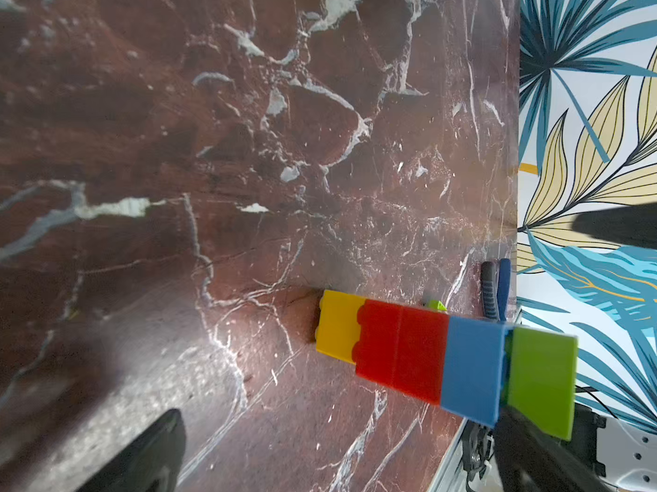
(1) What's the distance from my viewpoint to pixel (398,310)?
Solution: 13.7 centimetres.
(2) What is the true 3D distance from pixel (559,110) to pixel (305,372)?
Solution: 69.6 centimetres.
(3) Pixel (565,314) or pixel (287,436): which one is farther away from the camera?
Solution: Pixel (565,314).
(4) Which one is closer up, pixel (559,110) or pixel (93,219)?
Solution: Pixel (93,219).
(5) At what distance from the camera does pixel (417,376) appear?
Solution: 12.4 centimetres.
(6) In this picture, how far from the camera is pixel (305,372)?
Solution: 17.8 centimetres.
